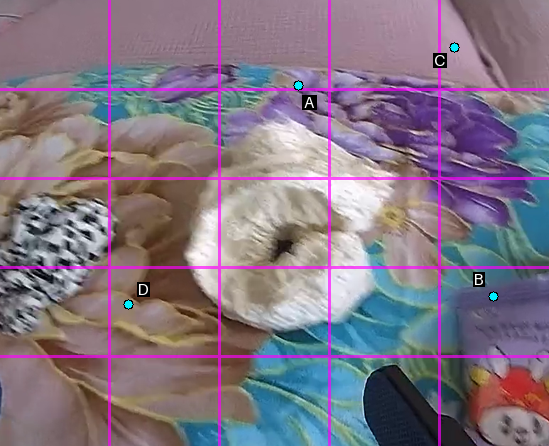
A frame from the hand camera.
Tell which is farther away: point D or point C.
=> Point C.
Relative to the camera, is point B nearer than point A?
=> Yes.
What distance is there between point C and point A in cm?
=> 20.7 centimetres.
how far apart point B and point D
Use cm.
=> 17.2 centimetres.
